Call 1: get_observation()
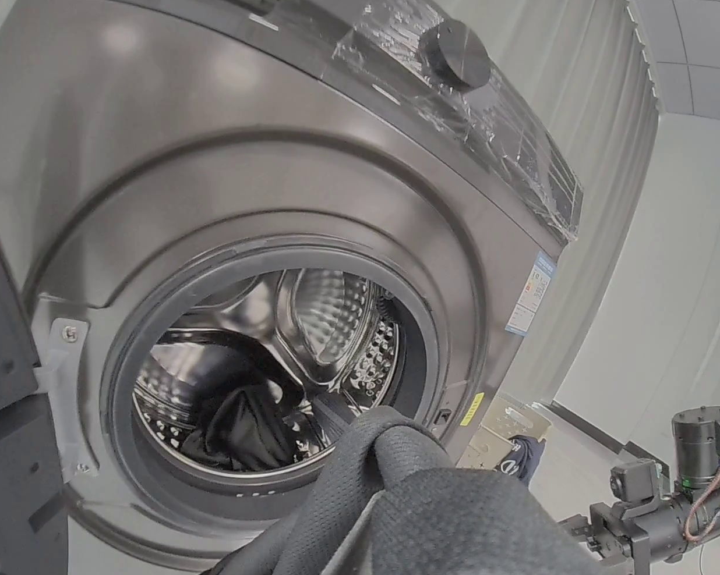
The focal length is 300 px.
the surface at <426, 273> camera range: 10.8 inches
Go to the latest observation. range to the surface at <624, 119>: 54.3 inches
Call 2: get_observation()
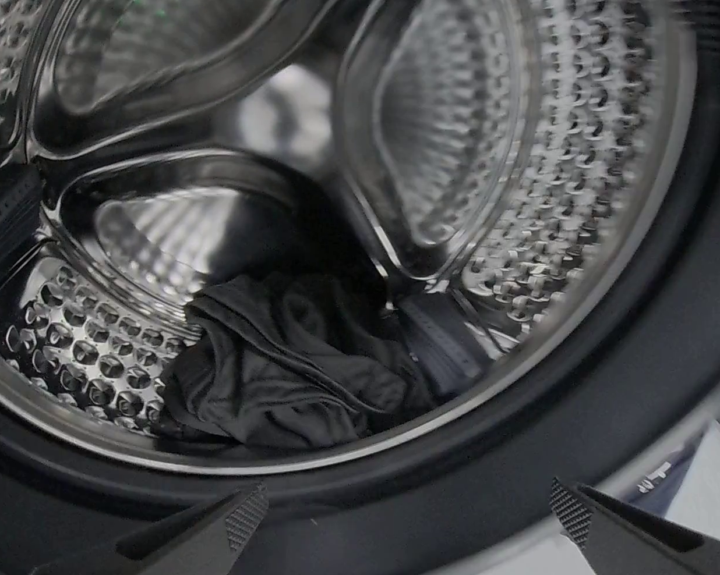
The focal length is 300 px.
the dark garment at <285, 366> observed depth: 7.0 inches
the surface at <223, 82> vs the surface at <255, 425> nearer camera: the surface at <255, 425>
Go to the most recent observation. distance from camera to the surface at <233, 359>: 6.8 inches
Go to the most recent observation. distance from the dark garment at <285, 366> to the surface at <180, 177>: 8.1 inches
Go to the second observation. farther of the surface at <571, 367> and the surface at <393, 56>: the surface at <393, 56>
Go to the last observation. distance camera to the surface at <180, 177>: 10.1 inches
